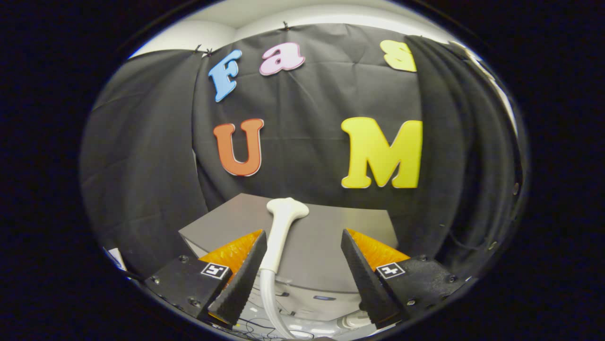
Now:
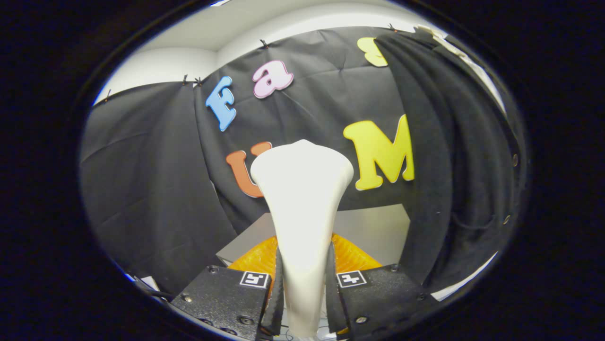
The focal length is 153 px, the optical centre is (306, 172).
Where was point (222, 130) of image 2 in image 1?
[217, 100]
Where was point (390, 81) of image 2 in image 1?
[403, 84]
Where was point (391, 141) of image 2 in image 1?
[389, 144]
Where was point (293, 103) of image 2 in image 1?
[297, 85]
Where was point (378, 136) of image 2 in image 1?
[377, 136]
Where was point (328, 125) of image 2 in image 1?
[327, 114]
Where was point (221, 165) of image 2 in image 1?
[207, 136]
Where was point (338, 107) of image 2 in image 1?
[342, 98]
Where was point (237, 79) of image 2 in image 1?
[247, 54]
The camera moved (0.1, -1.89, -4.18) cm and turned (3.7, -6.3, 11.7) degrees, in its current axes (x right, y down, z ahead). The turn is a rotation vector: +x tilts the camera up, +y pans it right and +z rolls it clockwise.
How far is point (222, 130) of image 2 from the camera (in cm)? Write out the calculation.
Match in image 1: (217, 100)
Lens distortion: too large to triangulate
Depth ≈ 70.8 cm
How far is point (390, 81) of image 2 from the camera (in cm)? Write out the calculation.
Match in image 1: (403, 84)
Lens distortion: too large to triangulate
Depth ≈ 44.8 cm
